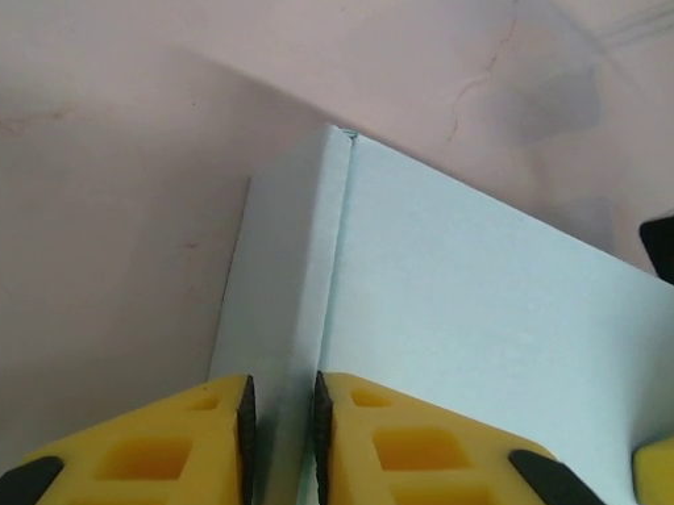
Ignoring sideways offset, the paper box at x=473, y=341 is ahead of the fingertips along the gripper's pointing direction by 0.022m.
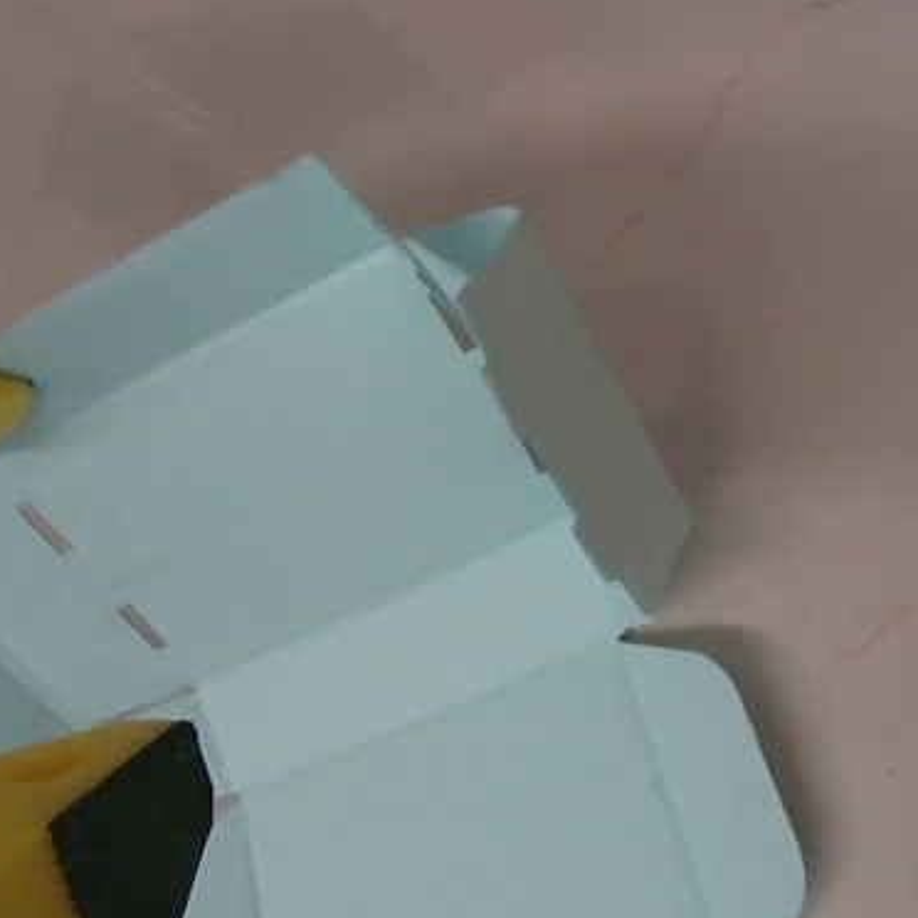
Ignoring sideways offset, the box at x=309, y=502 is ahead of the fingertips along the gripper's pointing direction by 0.182m.
